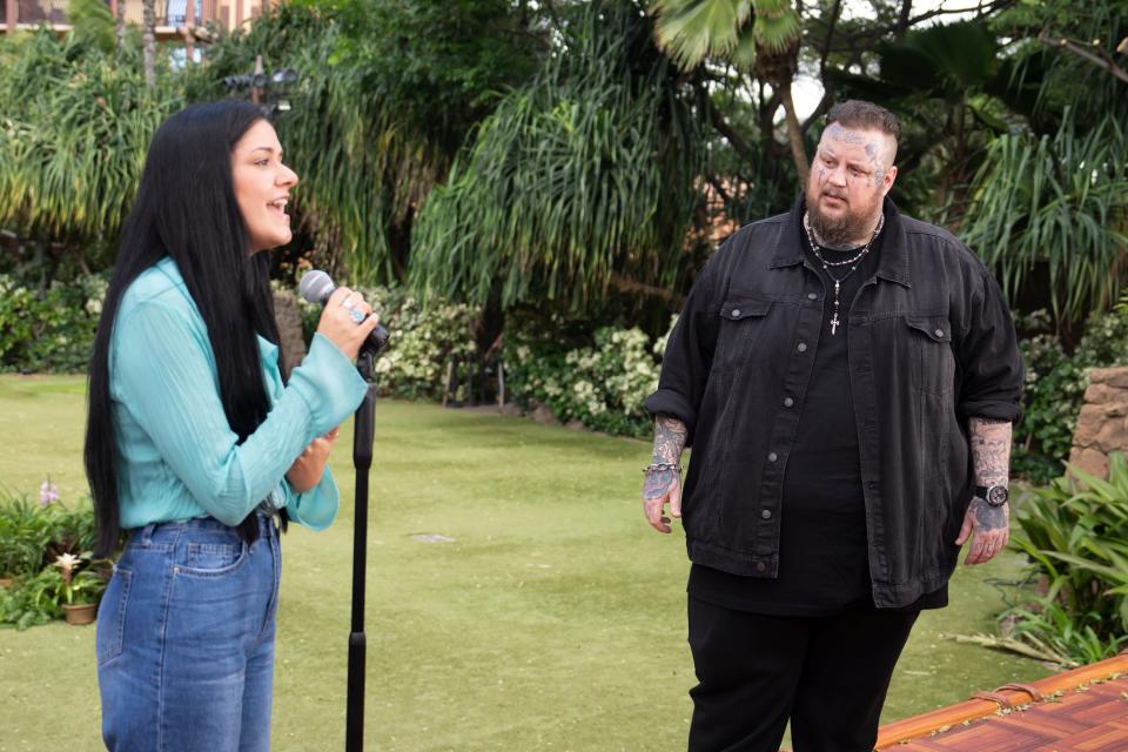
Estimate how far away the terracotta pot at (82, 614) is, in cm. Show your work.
Edge pixels: (63, 611), (97, 609)
True span ≈ 14.5 cm
Span in pixels = √((97 − 63)² + (611 − 609)²) = 34 px
Focal length ≈ 1310 px
Depth = focal length × true span / span in pixels = 1310 × 14.5 / 34 = 558.7 cm
